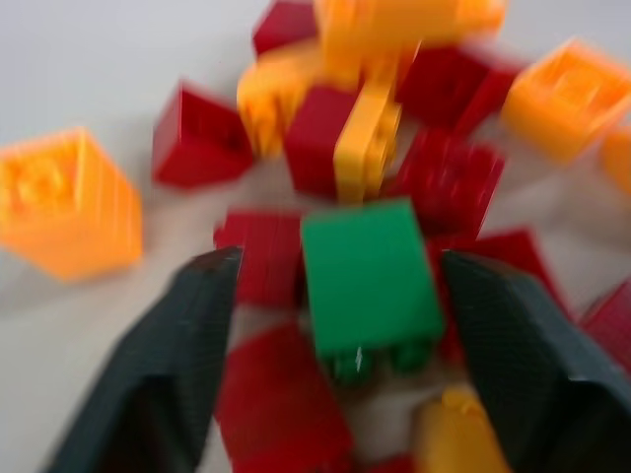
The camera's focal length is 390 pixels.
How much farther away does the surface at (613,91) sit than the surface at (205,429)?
6.5 cm
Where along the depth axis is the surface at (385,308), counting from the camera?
9.7 cm
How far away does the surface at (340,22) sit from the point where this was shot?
13.4 cm
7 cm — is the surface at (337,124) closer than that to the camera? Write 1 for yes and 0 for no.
0
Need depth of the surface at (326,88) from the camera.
14.6 cm
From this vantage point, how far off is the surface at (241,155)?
16.4 cm
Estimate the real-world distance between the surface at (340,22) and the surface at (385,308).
10.1 cm
